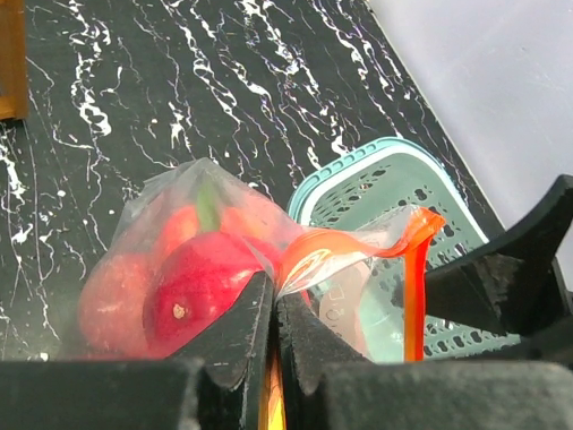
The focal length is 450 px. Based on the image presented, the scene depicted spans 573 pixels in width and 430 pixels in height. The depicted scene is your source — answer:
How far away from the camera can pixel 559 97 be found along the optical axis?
657 mm

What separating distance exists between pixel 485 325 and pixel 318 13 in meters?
0.61

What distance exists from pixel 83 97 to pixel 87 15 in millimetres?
121

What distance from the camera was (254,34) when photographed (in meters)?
0.64

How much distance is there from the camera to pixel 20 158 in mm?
419

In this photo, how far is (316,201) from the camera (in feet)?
1.08

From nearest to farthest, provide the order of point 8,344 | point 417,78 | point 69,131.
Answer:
1. point 8,344
2. point 69,131
3. point 417,78

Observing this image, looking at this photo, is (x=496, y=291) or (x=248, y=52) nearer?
(x=496, y=291)

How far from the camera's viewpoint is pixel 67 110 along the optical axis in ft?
1.51

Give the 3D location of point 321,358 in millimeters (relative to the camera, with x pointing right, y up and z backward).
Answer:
(6, -26, -81)

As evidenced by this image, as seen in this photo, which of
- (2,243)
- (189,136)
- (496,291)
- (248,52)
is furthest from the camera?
(248,52)

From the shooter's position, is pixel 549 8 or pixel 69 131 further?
pixel 549 8

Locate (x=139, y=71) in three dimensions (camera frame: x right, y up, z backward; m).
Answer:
(-0.173, 0.169, -0.524)

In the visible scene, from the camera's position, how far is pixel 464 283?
264mm

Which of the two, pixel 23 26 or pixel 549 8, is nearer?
pixel 23 26

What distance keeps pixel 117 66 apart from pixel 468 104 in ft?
1.86

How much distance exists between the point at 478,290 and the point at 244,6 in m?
0.56

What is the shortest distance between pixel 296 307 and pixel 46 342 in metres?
0.33

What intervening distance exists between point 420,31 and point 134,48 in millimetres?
518

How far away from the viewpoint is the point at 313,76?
661mm

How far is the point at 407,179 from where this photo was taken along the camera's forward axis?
0.43 m

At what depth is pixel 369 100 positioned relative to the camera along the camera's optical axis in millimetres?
698

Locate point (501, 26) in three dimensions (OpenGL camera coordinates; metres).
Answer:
(0.332, 0.292, -0.695)
